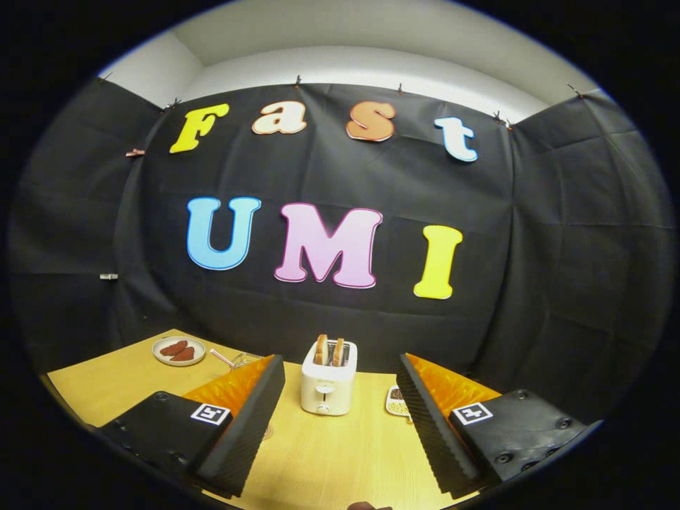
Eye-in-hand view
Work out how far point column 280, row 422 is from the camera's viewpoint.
37 cm
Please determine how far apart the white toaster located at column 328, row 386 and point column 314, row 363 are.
8 cm
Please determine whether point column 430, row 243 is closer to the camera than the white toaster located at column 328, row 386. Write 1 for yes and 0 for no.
0
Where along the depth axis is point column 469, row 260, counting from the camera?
78 cm
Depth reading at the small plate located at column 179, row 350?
60 cm
